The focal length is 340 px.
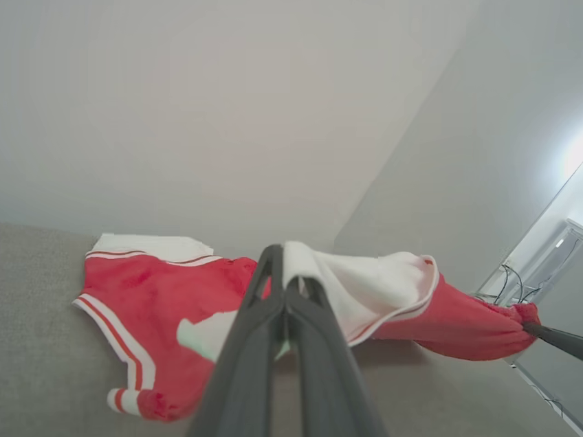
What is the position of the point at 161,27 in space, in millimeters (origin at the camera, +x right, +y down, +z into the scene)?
(-175, -257, 433)

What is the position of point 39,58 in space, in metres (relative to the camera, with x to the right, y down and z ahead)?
(-0.315, -0.199, 0.397)

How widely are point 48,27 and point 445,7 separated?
0.62 meters

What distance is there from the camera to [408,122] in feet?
2.27

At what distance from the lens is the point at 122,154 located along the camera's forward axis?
1.652ft

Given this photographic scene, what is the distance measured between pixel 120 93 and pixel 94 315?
0.33 meters

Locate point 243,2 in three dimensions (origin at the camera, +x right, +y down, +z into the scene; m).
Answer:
(-0.068, -0.307, 0.455)

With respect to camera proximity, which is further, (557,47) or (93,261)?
(557,47)

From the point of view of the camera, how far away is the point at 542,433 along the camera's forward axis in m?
0.44

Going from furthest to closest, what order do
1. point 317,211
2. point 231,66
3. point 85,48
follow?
point 317,211, point 231,66, point 85,48

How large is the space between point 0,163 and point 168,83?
25.0 centimetres

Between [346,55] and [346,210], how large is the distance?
330mm

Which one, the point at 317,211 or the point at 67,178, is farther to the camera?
the point at 317,211

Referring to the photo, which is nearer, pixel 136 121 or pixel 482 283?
pixel 136 121

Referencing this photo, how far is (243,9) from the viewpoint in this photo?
1.511ft

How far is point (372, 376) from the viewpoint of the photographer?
14.52 inches

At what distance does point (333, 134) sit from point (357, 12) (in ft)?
0.69

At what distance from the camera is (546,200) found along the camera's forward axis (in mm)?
1098

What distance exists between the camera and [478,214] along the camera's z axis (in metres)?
0.98

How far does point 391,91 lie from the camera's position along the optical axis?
0.63 metres

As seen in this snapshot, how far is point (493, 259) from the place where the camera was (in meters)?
1.17

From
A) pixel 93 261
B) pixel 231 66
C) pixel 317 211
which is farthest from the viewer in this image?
pixel 317 211

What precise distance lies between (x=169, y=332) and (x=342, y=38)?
0.51 metres
